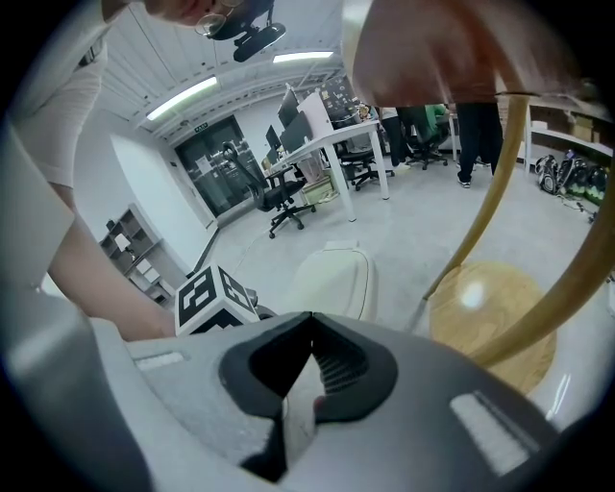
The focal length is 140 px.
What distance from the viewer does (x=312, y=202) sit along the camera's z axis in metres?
2.055

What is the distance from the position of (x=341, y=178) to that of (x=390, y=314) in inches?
39.05

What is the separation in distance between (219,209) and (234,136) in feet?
6.869

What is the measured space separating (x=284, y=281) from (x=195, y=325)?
93.5 centimetres

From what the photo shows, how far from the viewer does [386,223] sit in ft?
3.506

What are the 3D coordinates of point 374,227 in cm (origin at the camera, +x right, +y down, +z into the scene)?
(50.1, -11.6, 108.9)

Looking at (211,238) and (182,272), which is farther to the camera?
(211,238)

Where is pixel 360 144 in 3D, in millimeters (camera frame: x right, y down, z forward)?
(693, -1352, 1736)

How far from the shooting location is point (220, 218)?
147.24 inches

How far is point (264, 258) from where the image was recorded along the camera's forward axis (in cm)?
138.9

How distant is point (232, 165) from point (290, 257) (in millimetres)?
3796

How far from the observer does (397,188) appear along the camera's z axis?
1.486m

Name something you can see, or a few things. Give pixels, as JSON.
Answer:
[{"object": "tabletop underside", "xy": [452, 47]}, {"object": "wooden leg", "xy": [493, 202]}, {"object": "round wooden disc", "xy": [491, 328]}]

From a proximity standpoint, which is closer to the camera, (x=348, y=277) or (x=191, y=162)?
(x=348, y=277)

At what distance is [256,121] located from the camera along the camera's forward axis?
10.505ft

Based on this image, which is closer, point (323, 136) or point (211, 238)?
point (323, 136)

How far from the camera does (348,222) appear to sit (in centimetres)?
130.5

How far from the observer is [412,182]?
4.864 feet
